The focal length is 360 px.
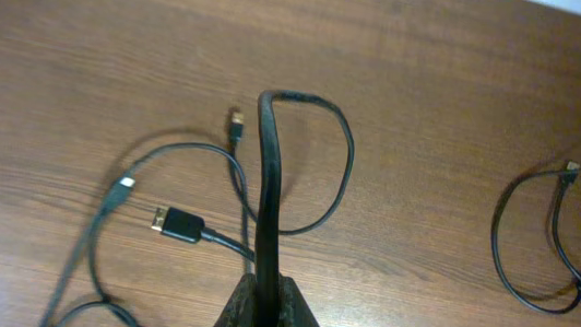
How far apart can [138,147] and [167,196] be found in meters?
0.068

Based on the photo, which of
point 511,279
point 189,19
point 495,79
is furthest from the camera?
point 495,79

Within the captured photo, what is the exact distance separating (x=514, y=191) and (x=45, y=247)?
58.7cm

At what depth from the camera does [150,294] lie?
389 mm

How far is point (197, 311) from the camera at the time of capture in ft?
1.299

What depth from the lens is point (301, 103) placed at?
0.451 metres

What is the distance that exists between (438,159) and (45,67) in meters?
0.500

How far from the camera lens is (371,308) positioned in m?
0.433

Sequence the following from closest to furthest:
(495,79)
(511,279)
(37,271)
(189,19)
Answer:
(37,271) → (189,19) → (511,279) → (495,79)

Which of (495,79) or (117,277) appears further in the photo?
(495,79)

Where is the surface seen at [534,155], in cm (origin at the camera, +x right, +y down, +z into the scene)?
(33.7, -1.1, 50.4)

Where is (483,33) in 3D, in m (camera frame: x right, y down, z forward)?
(0.274, -0.185, 0.515)

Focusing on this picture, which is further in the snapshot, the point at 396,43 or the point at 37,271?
the point at 396,43

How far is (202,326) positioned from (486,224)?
0.380 metres

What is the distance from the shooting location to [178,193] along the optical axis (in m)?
0.409

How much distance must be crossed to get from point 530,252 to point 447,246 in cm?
12.0

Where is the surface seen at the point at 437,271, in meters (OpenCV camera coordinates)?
(0.185, 0.136, 0.455)

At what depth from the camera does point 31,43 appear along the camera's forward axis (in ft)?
1.309

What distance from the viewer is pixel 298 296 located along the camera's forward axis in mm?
79

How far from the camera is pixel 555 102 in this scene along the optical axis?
0.522m

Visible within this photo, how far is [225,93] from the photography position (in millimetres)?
435

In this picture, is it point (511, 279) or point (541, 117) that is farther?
point (541, 117)

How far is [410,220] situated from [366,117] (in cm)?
14.2
